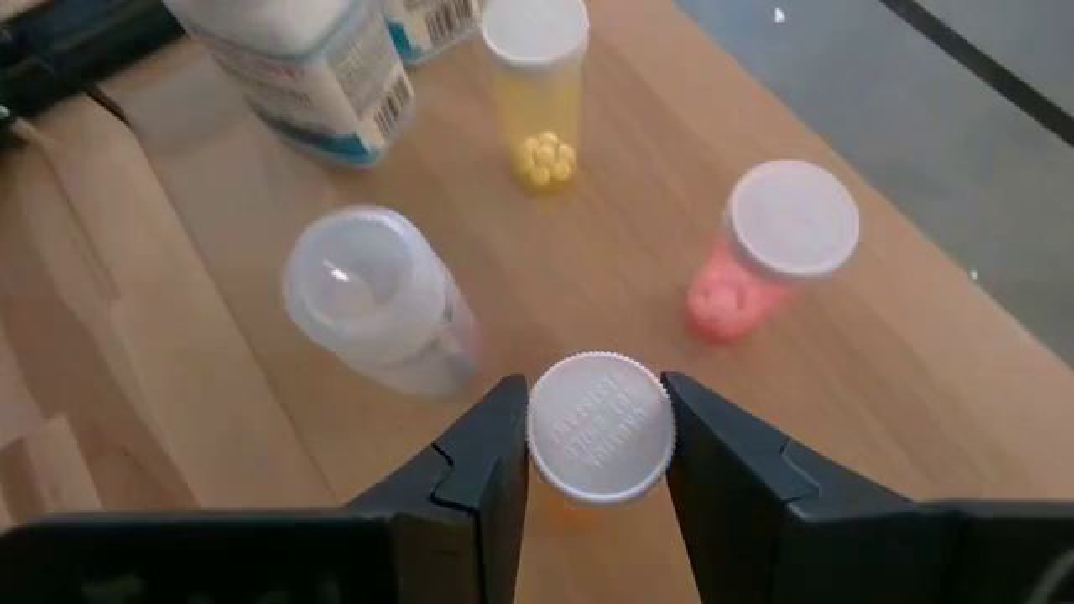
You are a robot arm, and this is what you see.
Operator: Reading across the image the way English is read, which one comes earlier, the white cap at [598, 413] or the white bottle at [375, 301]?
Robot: the white bottle
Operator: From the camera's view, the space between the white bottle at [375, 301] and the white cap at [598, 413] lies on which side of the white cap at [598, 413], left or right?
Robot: left
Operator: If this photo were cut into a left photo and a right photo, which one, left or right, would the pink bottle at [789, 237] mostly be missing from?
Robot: left
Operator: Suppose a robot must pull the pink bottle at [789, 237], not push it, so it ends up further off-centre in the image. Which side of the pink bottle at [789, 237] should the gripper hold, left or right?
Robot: right
